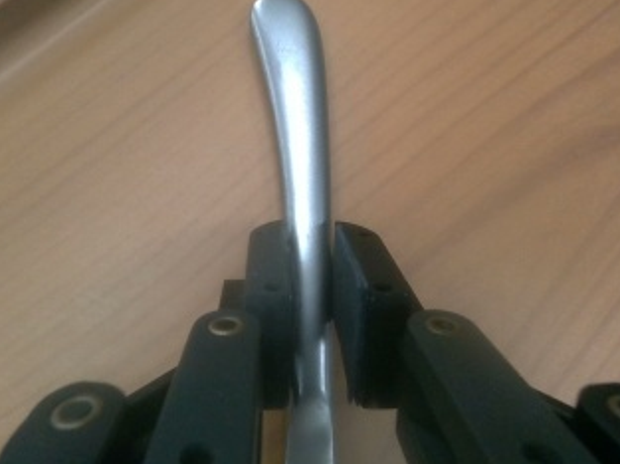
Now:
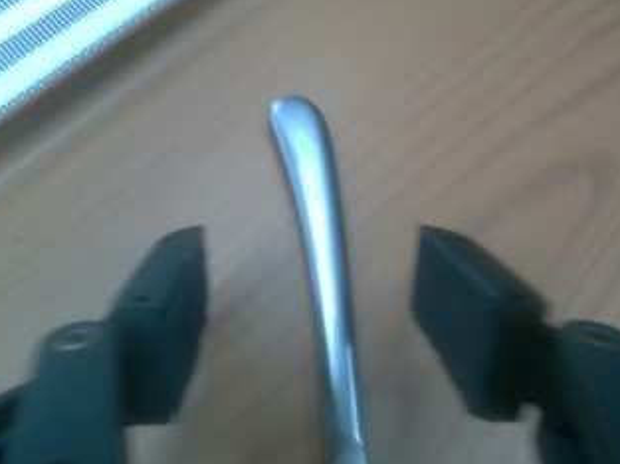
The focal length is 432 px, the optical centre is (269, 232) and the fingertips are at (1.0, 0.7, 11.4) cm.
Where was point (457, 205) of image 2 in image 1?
[481, 173]
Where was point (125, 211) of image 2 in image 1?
[92, 169]
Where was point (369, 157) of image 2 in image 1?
[383, 112]
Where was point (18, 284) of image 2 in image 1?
out of view
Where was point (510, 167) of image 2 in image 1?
[546, 130]
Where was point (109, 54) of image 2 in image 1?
out of view
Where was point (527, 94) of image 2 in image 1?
[575, 39]
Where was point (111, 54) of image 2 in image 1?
out of view
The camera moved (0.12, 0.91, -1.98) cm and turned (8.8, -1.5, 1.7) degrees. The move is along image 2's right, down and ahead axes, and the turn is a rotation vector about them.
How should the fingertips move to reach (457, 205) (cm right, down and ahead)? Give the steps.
Same point in image 1: (481, 173)
Lens distortion: small
Corrected for the turn = (481, 173) rotated by (-8.8, 1.5, -1.7) degrees = (492, 233)
Disparity in x = 492 - 457 = 35 px
Pixels from centre = 492 - 269 = 223 px
Depth = (focal length * move right - pixels from centre * move ahead) / disparity = (432 * 0.12 - 223 * (-1.98)) / 35 = (51.84 - (-441.54)) / 35 = 493.38 / 35 = 14.1 cm
Right of the camera = (x - centre x) * depth / focal length = (457 - 269) * 14.1 / 432 = 6.1 cm
Down from the camera = (y - centre y) * depth / focal length = (205 - 232) * 14.1 / 432 = -0.9 cm
Offset = (right, down, depth) - fingertips = (6.1, -0.9, 14.1) - (1.0, 0.7, 11.4) = (5.1, -1.6, 2.7) cm
Would the fingertips close on that exact spot? no
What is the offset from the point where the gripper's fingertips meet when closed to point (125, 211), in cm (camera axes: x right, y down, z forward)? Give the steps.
Same point in image 1: (92, 169)
Lens distortion: small
Corrected for the turn = (92, 169) rotated by (-8.8, 1.5, -1.7) degrees = (106, 241)
Disparity in y = 241 - 211 = 30 px
Pixels from centre = 241 - 232 = 9 px
Depth = (focal length * move down - pixels from centre * move ahead) / disparity = (432 * 0.91 - 9 * (-1.98)) / 30 = (393.12 - (-17.82)) / 30 = 410.94 / 30 = 13.7 cm
Right of the camera = (x - centre x) * depth / focal length = (125 - 269) * 13.7 / 432 = -4.6 cm
Down from the camera = (y - centre y) * depth / focal length = (211 - 232) * 13.7 / 432 = -0.7 cm
Offset = (right, down, depth) - fingertips = (-4.6, -0.7, 13.7) - (1.0, 0.7, 11.4) = (-5.6, -1.4, 2.3) cm
Would the fingertips close on that exact spot? no
